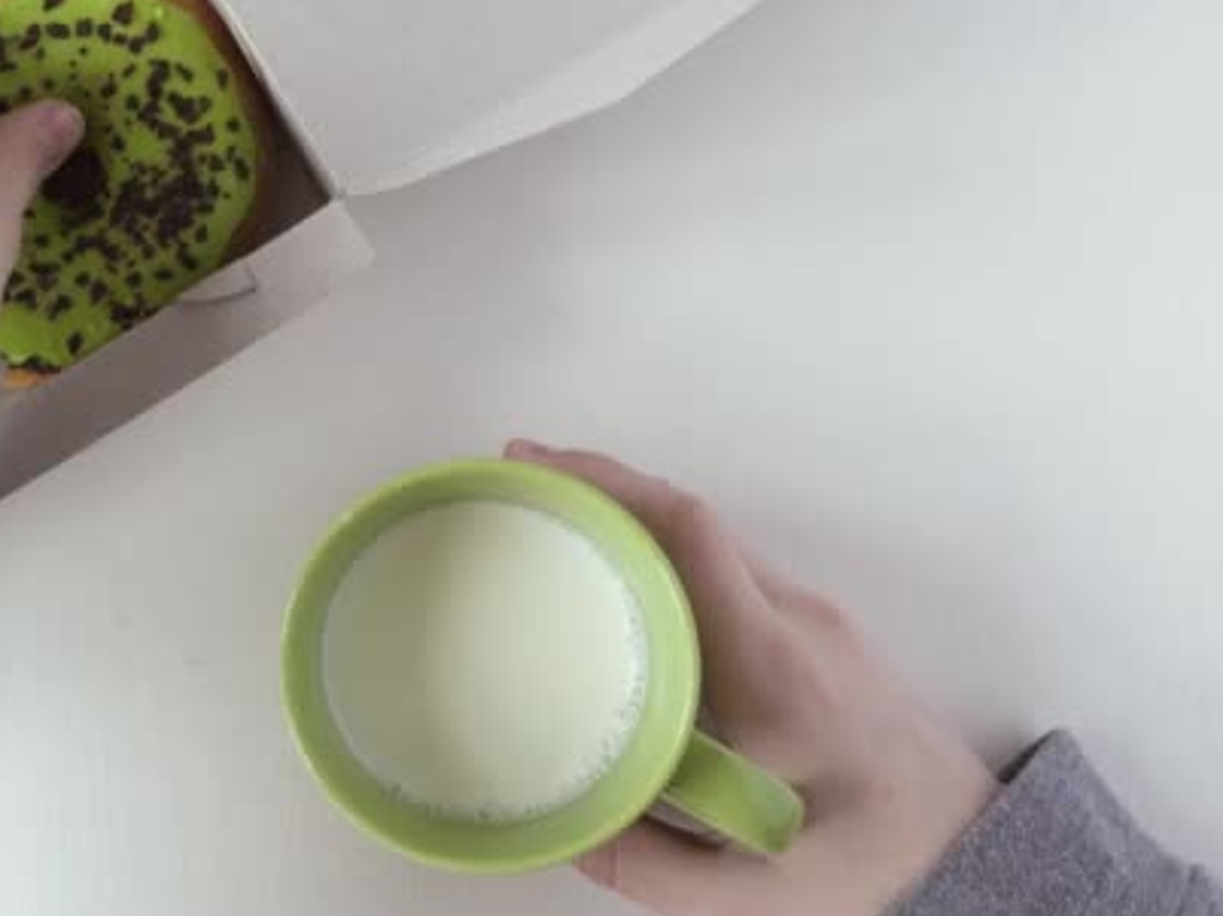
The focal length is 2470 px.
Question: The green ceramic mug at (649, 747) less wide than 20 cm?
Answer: Yep.

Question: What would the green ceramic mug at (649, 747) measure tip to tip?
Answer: 11.5 cm.

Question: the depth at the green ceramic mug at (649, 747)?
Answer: 50.3 cm.

